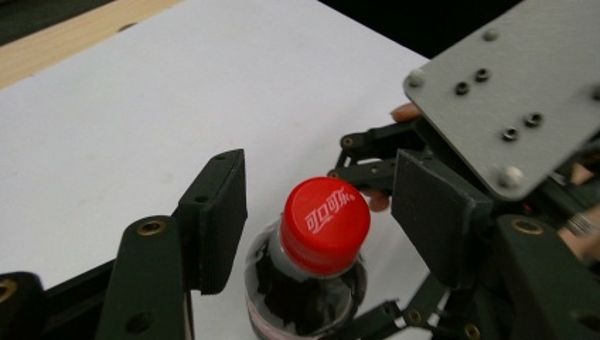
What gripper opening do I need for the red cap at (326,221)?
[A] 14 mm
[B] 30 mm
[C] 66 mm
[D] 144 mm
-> [B]
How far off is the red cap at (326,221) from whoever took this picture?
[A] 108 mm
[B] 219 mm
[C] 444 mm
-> [A]
